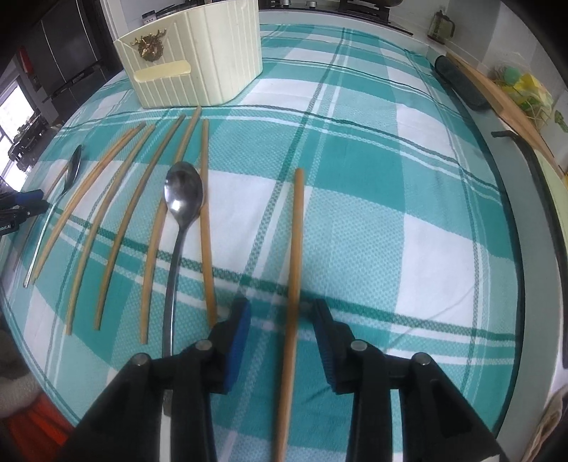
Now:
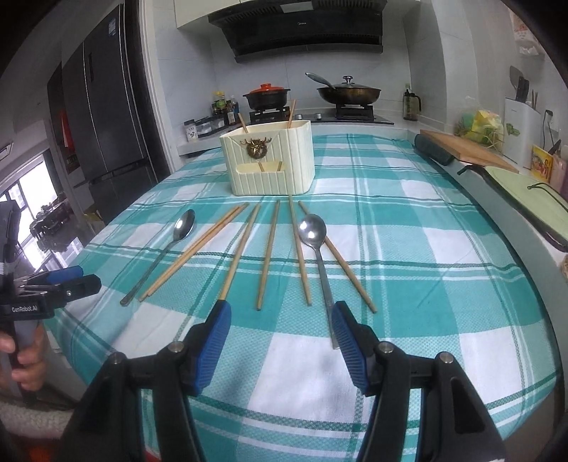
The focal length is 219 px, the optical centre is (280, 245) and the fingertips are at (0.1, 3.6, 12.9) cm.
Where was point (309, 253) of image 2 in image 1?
[171, 237]
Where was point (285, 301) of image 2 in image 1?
[121, 326]
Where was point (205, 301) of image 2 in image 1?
[64, 297]
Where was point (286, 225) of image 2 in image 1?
[165, 169]
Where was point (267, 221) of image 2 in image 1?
[148, 159]
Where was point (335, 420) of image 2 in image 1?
out of view
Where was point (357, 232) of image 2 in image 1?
[268, 199]
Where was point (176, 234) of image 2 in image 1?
[66, 180]
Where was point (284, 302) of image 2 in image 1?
[120, 327]
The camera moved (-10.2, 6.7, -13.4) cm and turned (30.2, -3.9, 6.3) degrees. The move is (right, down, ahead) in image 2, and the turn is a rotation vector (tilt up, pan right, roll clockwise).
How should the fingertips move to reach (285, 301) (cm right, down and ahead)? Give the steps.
In image 1: (121, 326)
Lens distortion: too large to triangulate
Depth ≈ 21.1 cm
Right of the camera ≈ 0.6 cm
Down from the camera ≈ 5.5 cm
Offset = (right, down, depth) − fingertips = (0.6, 5.5, 21.1) − (0.1, 3.6, 12.9) = (0.5, 1.9, 8.2) cm
Between the fingers? no
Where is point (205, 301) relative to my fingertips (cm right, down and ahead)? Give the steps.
In image 1: (64, 297)
Lens distortion: too large to triangulate
Depth ≈ 22.2 cm
Right of the camera ≈ -8.1 cm
Down from the camera ≈ 6.0 cm
Offset = (right, down, depth) − fingertips = (-8.1, 6.0, 22.2) − (0.1, 3.6, 12.9) = (-8.2, 2.4, 9.3) cm
Between the fingers? no
